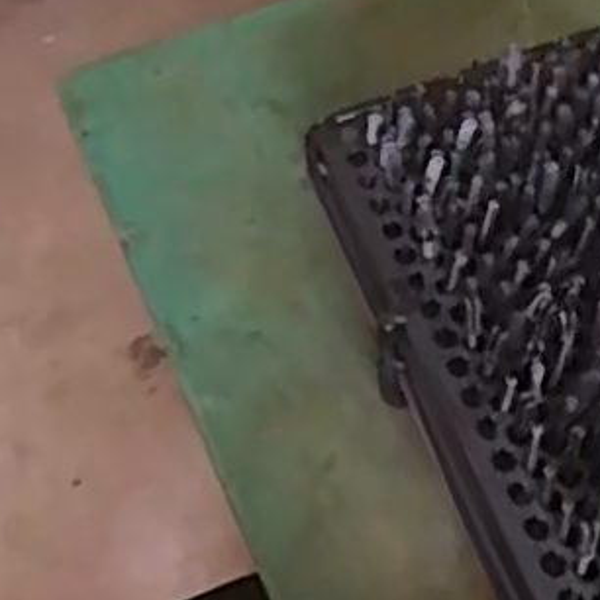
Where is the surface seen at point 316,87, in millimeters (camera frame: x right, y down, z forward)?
(8, -101, 558)

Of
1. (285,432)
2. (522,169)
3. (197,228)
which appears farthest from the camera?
(197,228)

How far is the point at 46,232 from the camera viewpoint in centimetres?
127.5

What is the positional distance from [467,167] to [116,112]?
202mm

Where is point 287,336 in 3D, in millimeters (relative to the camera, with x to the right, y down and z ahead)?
(-5, 14, 476)

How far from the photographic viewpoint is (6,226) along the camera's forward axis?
1.288m

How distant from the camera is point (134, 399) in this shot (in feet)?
3.810

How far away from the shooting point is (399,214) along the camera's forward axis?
42.3 centimetres

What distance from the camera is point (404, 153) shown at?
433 millimetres

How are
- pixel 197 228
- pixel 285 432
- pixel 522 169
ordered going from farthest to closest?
pixel 197 228
pixel 285 432
pixel 522 169

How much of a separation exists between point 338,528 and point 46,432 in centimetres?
76.5

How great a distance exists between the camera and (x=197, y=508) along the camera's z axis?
1.106m

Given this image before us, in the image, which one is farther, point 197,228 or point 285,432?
point 197,228

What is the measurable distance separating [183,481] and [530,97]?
75.2 cm

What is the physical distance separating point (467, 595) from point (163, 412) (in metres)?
0.764

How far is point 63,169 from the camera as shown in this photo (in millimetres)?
1299

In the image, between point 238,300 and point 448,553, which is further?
point 238,300

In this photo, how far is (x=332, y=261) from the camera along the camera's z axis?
19.18 inches

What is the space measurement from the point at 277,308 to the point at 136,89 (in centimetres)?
14.5

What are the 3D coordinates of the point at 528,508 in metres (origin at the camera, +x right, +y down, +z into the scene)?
(0.071, 0.064, 0.368)

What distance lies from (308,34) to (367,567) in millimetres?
262

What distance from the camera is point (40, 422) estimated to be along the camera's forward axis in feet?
3.803

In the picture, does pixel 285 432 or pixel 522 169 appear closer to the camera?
pixel 522 169
